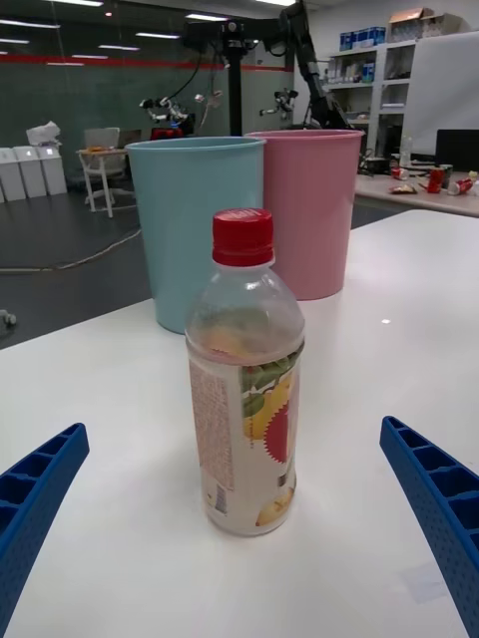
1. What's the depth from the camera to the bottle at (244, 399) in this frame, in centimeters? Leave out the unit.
21.0
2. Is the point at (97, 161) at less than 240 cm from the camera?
no
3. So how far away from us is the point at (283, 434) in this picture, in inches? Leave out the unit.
9.1
